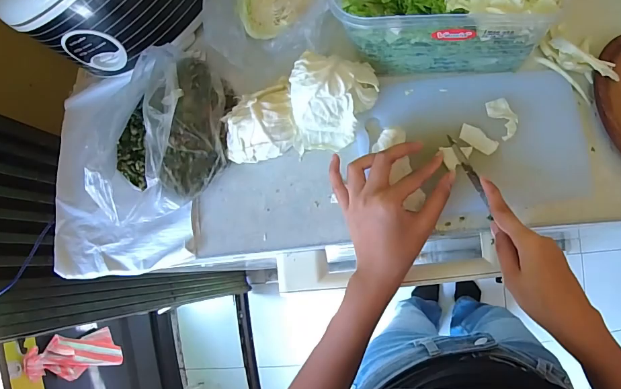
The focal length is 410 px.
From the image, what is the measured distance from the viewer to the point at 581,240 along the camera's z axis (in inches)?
45.25

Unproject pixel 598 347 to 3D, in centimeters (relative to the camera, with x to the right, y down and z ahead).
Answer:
(24.0, 12.7, 27.0)

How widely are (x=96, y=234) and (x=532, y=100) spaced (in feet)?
1.784

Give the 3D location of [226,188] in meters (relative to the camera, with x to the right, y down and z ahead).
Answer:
(-0.095, -0.009, 0.459)

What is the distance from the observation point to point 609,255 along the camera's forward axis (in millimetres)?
1141

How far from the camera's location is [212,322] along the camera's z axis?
55.62 inches

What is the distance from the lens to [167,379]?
1.303 meters

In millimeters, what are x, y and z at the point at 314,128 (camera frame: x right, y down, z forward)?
(2, -66, 416)

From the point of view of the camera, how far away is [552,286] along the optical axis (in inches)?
11.32

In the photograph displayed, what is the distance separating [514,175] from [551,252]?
10.4cm

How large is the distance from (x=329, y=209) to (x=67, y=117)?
0.432 meters

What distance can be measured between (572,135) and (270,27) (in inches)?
13.78

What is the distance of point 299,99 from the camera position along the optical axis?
15.29 inches

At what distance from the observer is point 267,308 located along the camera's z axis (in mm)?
1402

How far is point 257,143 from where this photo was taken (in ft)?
1.379

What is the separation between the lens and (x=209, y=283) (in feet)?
3.653
